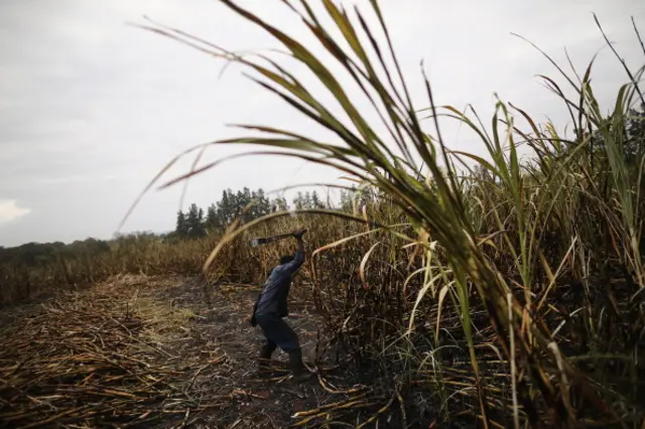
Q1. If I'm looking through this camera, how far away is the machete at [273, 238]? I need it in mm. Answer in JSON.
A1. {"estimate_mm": 4128}

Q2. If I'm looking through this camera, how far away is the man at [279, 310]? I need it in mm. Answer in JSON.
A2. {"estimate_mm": 4253}

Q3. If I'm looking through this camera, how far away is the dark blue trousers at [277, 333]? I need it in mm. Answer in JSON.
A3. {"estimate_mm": 4070}

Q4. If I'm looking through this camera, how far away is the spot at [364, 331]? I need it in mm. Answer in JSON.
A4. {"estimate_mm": 3620}

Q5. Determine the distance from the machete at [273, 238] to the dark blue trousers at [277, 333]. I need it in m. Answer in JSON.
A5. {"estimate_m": 1.121}

